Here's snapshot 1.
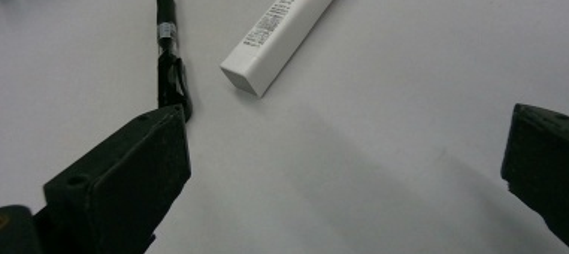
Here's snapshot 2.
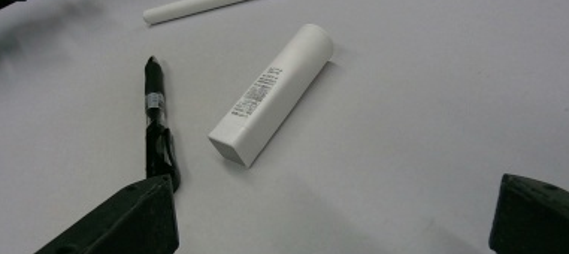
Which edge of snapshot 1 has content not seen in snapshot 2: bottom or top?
bottom

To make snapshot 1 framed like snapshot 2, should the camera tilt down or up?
up

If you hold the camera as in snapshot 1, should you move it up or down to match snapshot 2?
up

